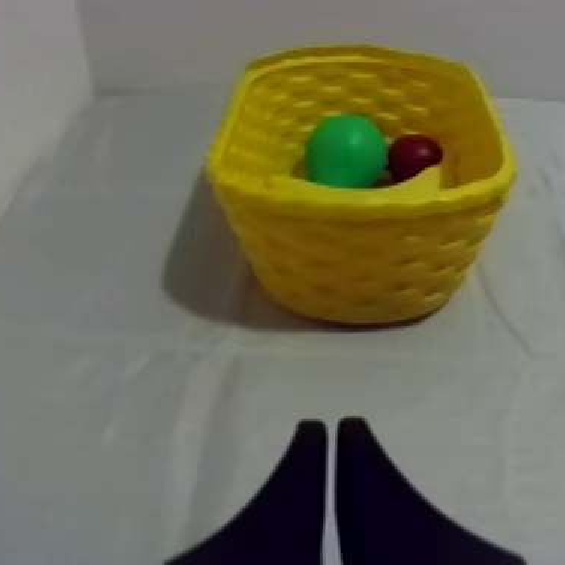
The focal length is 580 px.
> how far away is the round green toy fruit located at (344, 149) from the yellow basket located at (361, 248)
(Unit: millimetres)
about 156 millimetres
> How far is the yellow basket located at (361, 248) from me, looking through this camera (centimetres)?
about 32.4 centimetres
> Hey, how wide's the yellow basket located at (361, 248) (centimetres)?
about 17.5 centimetres
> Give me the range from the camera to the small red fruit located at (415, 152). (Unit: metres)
about 0.464 metres
